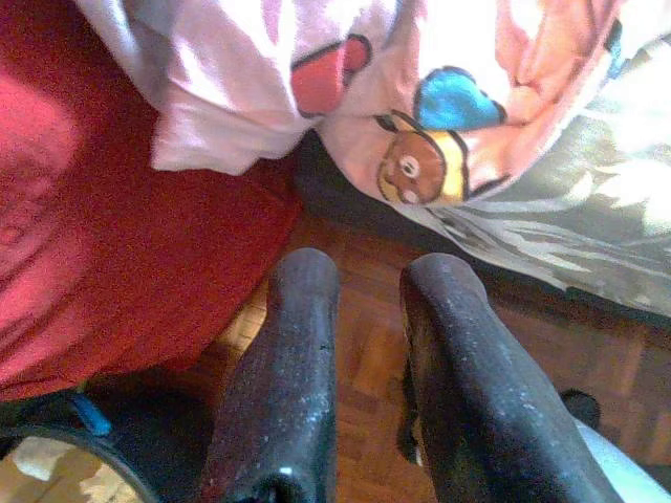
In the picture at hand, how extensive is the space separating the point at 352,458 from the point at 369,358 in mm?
158

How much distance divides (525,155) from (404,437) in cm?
55.4

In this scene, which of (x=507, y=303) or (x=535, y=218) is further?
(x=507, y=303)

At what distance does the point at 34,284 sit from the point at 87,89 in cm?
12.8

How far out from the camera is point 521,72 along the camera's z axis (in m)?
0.22

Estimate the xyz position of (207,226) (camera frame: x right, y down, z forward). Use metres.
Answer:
(-0.129, -0.025, 0.427)

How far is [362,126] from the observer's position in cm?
28.1

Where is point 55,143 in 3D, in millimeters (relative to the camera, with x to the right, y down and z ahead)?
(-145, -57, 217)

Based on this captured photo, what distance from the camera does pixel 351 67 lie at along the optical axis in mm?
254

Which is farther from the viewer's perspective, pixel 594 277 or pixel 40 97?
pixel 594 277

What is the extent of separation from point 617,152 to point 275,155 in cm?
23.0

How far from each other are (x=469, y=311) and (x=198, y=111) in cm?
20.9

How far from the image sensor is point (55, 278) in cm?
27.8

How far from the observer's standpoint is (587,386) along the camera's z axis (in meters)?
0.65

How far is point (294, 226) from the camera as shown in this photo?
67.5 centimetres

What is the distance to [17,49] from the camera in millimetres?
186

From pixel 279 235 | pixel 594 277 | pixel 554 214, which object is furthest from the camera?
pixel 279 235

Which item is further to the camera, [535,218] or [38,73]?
[535,218]

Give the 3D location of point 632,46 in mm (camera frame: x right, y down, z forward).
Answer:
(149, -102, 206)

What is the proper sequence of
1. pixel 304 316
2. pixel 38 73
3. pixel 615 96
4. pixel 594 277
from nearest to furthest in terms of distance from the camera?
pixel 304 316 < pixel 38 73 < pixel 615 96 < pixel 594 277

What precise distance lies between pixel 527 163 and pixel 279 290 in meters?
0.18

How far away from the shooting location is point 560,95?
20.8 cm

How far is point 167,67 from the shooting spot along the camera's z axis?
8.89 inches
